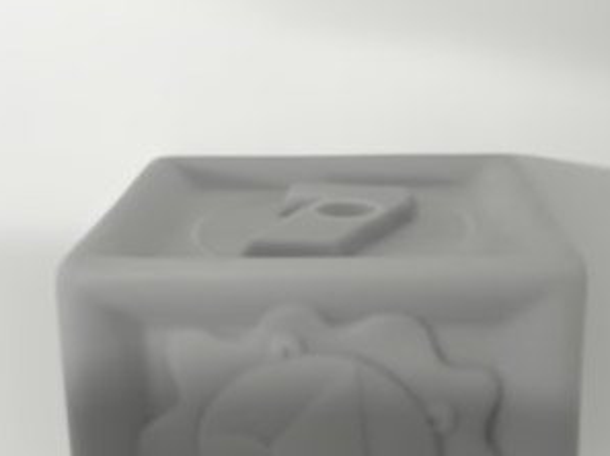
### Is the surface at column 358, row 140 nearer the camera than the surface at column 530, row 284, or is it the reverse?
the surface at column 530, row 284

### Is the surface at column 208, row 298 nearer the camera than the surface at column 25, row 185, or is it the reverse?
the surface at column 208, row 298

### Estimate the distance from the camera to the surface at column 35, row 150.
roughly 15cm

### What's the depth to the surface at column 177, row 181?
roughly 15cm

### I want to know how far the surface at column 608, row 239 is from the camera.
roughly 15cm

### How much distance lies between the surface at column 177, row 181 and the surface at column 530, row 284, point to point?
roughly 6cm

